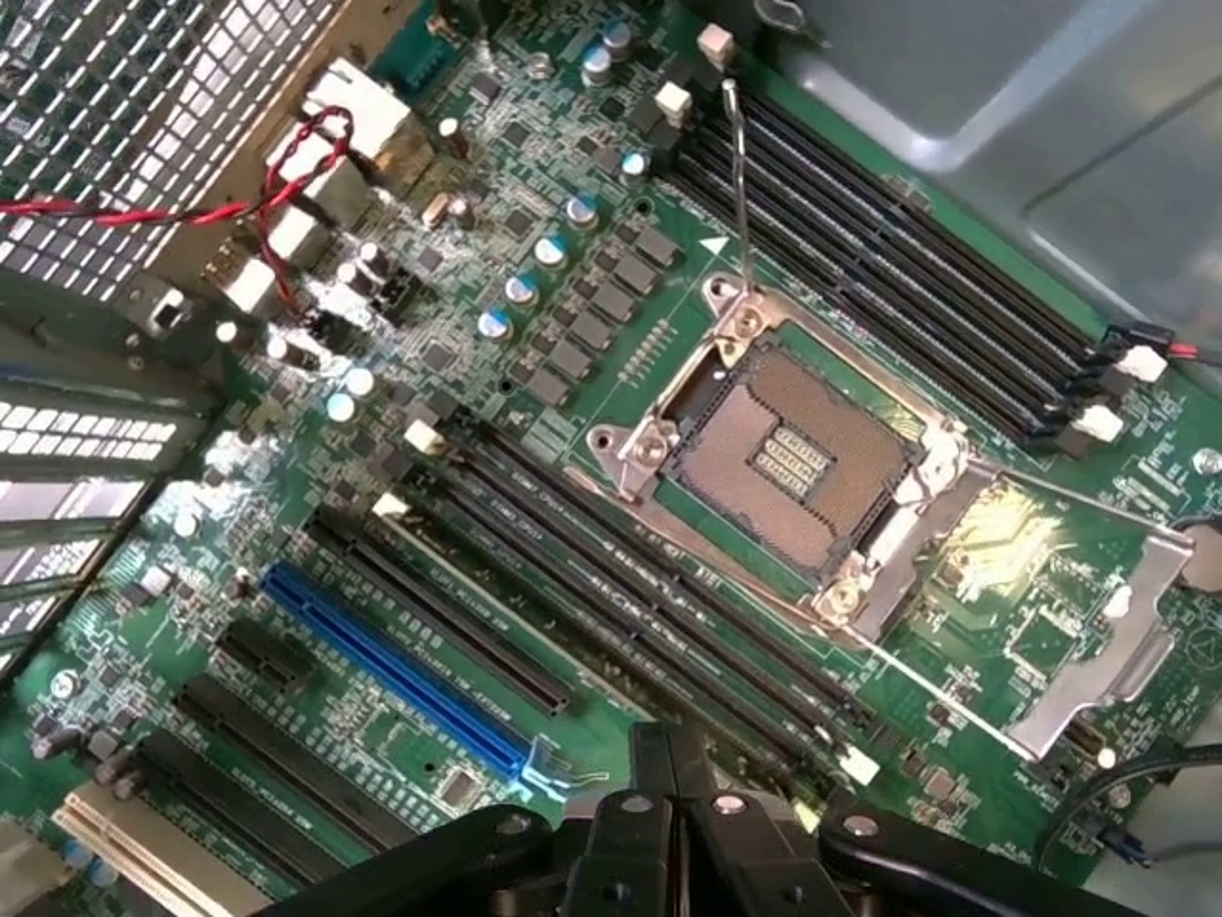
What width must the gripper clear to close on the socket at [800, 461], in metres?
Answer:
~0.056 metres.
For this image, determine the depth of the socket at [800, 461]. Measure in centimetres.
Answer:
~22.2 centimetres.
